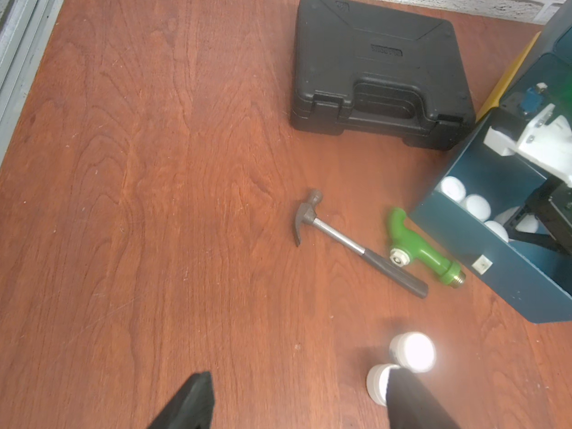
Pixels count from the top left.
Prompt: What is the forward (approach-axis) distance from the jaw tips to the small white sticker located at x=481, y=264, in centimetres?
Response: Roughly 21.6 cm.

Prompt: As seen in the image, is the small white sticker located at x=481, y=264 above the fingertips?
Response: Yes.

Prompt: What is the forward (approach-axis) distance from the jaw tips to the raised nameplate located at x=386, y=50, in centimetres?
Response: Roughly 37.9 cm.

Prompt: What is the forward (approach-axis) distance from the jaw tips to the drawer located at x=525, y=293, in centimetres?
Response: Roughly 19.4 cm.

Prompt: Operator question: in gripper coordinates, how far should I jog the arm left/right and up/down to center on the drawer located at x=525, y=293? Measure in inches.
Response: To center the drawer located at x=525, y=293 on the tool axis, the gripper moves 9.5 in to the right and 5.6 in down.

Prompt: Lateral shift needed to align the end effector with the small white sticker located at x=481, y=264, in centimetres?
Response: Something like 20.0 cm to the right.

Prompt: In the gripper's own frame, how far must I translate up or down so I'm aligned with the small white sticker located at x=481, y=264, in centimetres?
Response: Shift 12.2 cm down.

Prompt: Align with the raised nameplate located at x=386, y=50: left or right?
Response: The answer is right.

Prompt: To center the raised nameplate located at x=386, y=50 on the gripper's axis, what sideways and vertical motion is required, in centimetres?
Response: Go 10.8 cm to the right and 7.7 cm up.

